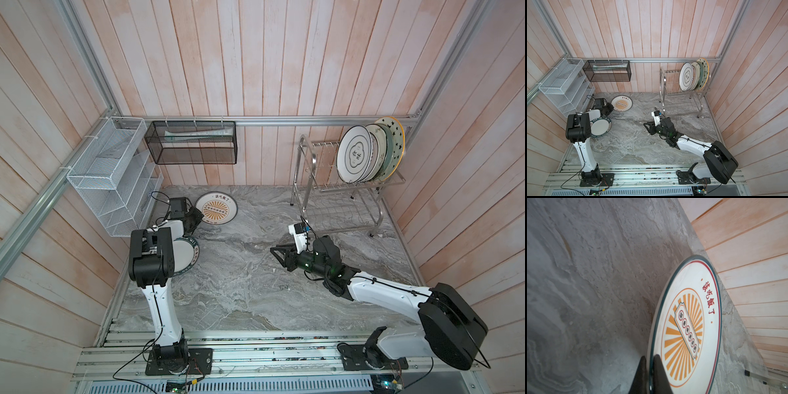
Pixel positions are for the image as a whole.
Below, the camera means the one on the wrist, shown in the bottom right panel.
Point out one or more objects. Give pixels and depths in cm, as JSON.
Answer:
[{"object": "orange-sunburst plate", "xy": [684, 333], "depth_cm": 15.7}]

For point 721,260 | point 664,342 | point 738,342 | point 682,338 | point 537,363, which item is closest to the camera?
point 537,363

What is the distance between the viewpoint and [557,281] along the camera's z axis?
0.267ft

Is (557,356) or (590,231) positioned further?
(590,231)

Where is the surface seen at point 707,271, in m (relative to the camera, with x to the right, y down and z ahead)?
(0.077, -0.036, 0.177)

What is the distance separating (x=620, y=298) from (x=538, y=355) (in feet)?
0.236

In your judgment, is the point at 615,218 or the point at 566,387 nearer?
the point at 566,387

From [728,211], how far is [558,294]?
259 millimetres

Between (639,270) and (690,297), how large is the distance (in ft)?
0.285

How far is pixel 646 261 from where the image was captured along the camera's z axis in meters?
0.141

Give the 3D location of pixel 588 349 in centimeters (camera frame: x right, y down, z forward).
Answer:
(-6.0, 4.3, 9.0)

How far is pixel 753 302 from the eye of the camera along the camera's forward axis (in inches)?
12.85

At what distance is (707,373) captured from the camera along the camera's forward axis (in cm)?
17.8

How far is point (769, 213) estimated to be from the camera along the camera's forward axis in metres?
0.181

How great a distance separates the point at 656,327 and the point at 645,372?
3.0cm

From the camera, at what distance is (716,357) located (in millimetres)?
194

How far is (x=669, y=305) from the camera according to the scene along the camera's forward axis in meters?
0.131

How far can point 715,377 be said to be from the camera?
237 millimetres
